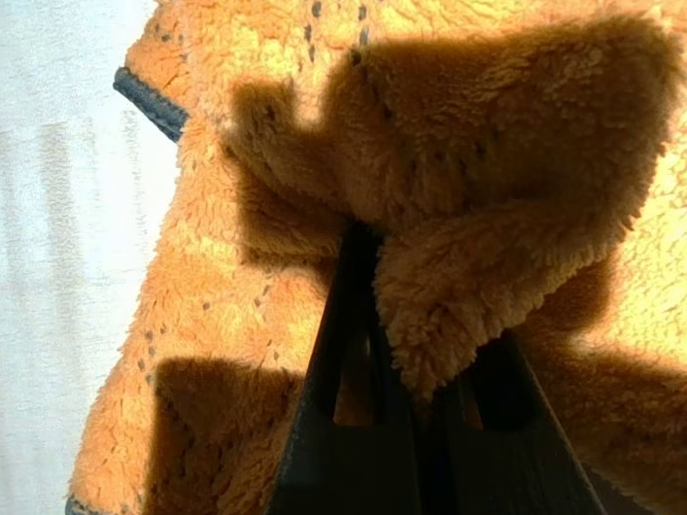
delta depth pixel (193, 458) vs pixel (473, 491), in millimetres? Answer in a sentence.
The gap is 47 millimetres.
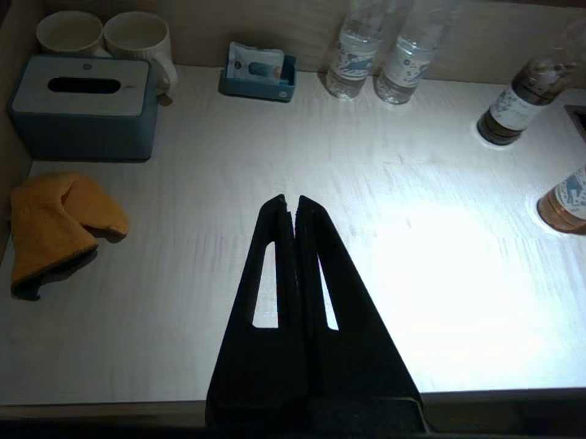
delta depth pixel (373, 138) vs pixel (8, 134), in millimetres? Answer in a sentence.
The gap is 201 millimetres.
